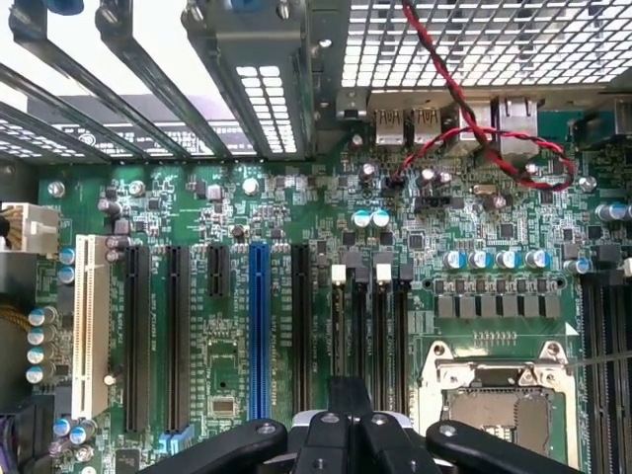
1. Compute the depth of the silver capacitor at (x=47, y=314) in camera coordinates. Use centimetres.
19.0 centimetres
